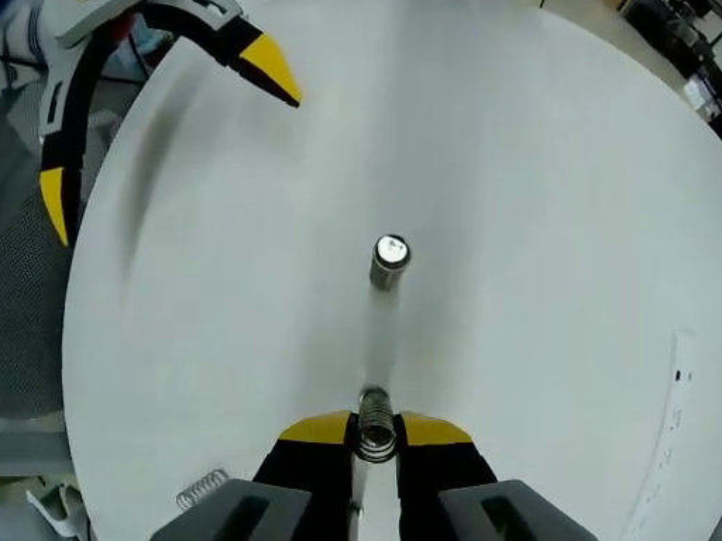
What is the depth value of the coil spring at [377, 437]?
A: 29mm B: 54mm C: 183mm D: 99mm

D: 99mm

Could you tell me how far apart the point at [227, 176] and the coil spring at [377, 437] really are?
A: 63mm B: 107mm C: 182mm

C: 182mm

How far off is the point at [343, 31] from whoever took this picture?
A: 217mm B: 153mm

A: 217mm

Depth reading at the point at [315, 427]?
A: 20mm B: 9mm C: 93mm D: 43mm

C: 93mm

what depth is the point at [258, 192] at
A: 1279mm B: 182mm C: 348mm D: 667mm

B: 182mm

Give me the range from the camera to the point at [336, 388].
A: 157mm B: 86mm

A: 157mm

